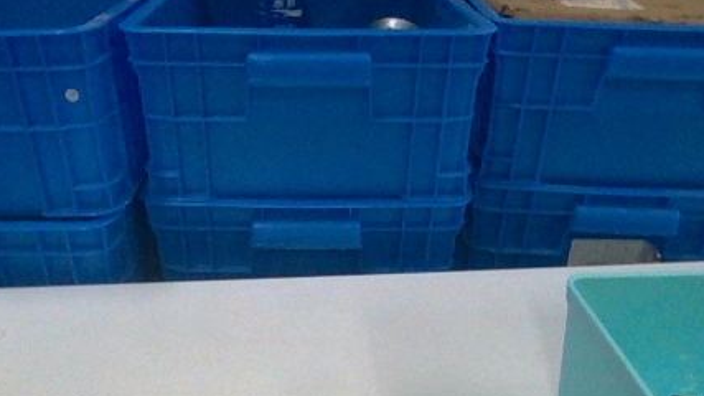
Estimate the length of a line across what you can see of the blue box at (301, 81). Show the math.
Real size: about 28.8 cm
Endpoints: (140, 81), (477, 81)
Size in pixels = 477 - 140 = 337 px
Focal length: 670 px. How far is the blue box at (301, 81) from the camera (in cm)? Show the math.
Depth = focal length * real size / size in pixels = 670 * 28.8 / 337 = 57.3 cm
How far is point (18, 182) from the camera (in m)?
0.560
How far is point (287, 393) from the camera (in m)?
0.471
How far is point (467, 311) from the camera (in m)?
0.561
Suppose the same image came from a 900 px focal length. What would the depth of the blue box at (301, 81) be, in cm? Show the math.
Depth = focal length * real size / size in pixels = 900 * 28.8 / 337 = 76.9 cm
